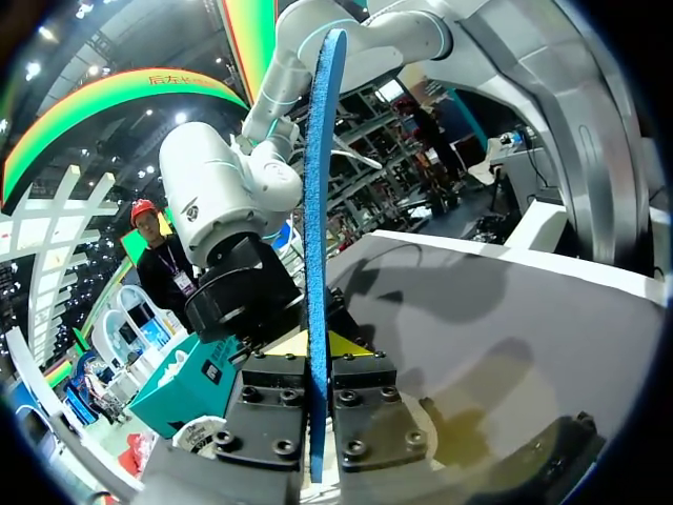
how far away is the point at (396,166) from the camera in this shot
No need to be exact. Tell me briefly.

Looking through the camera, the point at (396,166) is about 241 cm away.

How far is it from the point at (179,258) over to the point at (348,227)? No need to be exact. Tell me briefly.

The point at (179,258) and the point at (348,227) sit about 177 cm from each other.

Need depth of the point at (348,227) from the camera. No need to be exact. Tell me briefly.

From the viewpoint of this photo, the point at (348,227) is 248 cm away.

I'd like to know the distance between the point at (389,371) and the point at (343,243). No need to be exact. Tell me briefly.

The 3D distance between the point at (389,371) and the point at (343,243) comes to 243 cm.

